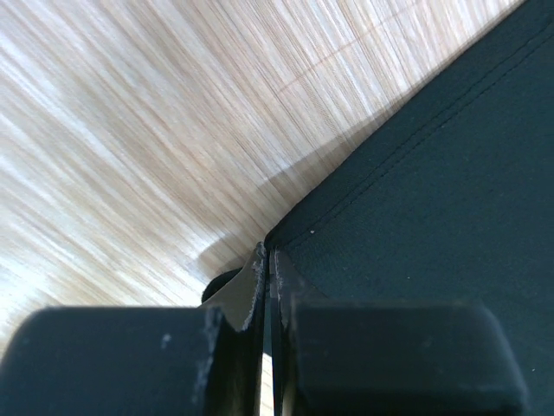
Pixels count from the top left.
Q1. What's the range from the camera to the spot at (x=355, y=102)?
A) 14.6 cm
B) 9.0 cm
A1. A) 14.6 cm

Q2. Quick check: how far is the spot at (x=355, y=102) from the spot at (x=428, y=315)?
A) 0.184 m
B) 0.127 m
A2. B) 0.127 m

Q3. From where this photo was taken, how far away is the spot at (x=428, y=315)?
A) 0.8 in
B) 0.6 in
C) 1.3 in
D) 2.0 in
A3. C) 1.3 in

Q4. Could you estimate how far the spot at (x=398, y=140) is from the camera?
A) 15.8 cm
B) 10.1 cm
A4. A) 15.8 cm

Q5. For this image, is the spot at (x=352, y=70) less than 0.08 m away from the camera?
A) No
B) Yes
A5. A) No

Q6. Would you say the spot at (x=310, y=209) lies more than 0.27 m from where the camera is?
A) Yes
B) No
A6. B) No

